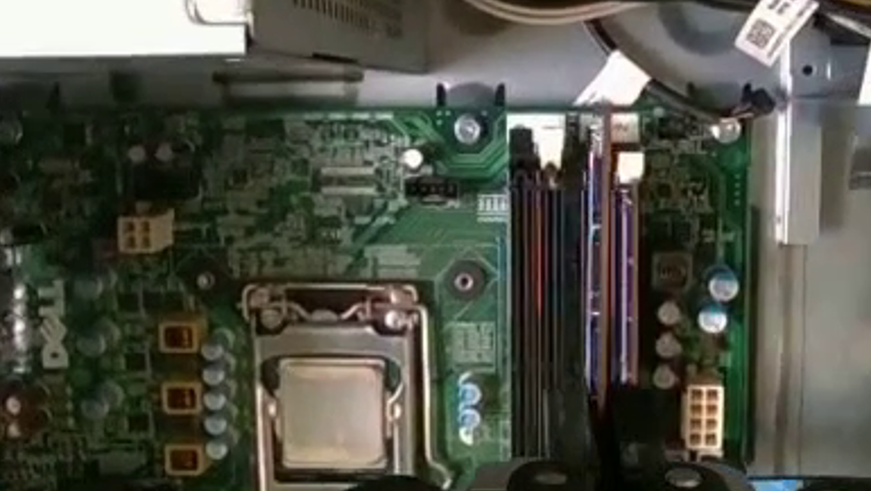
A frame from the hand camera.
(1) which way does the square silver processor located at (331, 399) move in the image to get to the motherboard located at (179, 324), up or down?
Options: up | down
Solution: up
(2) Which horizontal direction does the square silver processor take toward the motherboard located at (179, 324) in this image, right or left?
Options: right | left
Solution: left
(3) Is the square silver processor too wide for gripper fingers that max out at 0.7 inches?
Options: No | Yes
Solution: Yes
